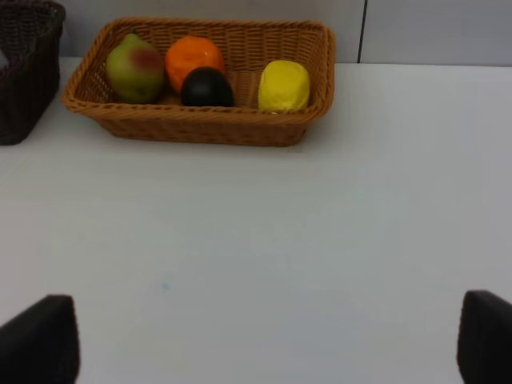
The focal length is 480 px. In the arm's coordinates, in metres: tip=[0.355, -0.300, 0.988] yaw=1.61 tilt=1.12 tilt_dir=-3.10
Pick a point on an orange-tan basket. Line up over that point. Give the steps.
Orange-tan basket: at (200, 124)
Spot straight below the gripper: below the picture
Offset right in the picture ≈ -0.065 m
Offset up in the picture ≈ 0.342 m
Picture right, in the arm's axes = (cos(yaw), sin(yaw)) = (cos(1.61), sin(1.61)) = (-0.039, 0.999)
Picture up, in the arm's axes = (-sin(yaw), cos(yaw)) = (-0.999, -0.039)
Move = offset right × picture right + offset up × picture up = -0.065 × (-0.039, 0.999) + 0.342 × (-0.999, -0.039) = (-0.339, -0.078) m
Goal = tip + move = (0.355, -0.300) + (-0.339, -0.078) = (0.016, -0.378) m
Length of the move = √((-0.339)² + (-0.078)²) = 0.348 m
Lined up before moving (within 0.02 m)? 0.348 ≥ 0.02, so no
